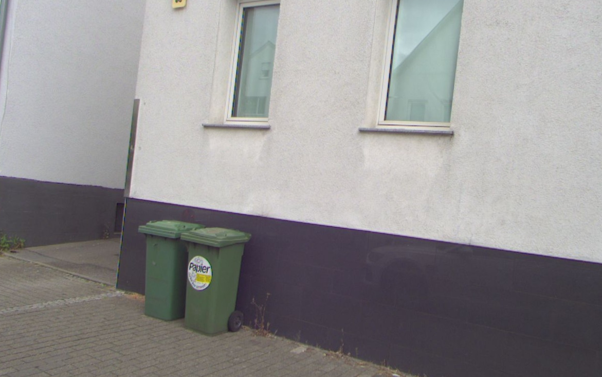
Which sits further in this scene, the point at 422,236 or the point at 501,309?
the point at 422,236

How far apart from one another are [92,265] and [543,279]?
19.6ft

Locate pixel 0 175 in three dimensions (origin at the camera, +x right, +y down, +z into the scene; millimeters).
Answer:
(-4454, -183, 7601)

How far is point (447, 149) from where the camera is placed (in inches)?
163

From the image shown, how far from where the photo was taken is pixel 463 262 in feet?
13.1

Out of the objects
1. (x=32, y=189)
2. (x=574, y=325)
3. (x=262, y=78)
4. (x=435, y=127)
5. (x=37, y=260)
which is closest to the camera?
(x=574, y=325)

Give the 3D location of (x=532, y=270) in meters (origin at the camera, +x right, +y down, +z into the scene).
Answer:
(1.72, 0.58, 3.73)

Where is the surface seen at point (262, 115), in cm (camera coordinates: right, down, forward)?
(-40, -74, 542)

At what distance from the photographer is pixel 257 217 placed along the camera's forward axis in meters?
5.04

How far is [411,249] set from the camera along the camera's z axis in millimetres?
4171

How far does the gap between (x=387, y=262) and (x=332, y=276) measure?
55 cm

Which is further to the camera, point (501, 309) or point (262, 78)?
point (262, 78)

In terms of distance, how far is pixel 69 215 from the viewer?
860 cm

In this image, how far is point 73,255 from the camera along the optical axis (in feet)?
25.8

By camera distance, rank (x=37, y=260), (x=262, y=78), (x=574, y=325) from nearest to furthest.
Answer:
(x=574, y=325)
(x=262, y=78)
(x=37, y=260)

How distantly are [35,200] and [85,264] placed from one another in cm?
164

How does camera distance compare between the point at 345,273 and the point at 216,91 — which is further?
the point at 216,91

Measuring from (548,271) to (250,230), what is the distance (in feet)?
8.84

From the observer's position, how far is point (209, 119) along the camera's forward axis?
547 centimetres

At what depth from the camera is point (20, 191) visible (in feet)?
25.8

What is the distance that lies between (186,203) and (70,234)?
13.6ft

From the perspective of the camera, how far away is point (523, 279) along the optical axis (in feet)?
12.3

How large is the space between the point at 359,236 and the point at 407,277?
55 centimetres
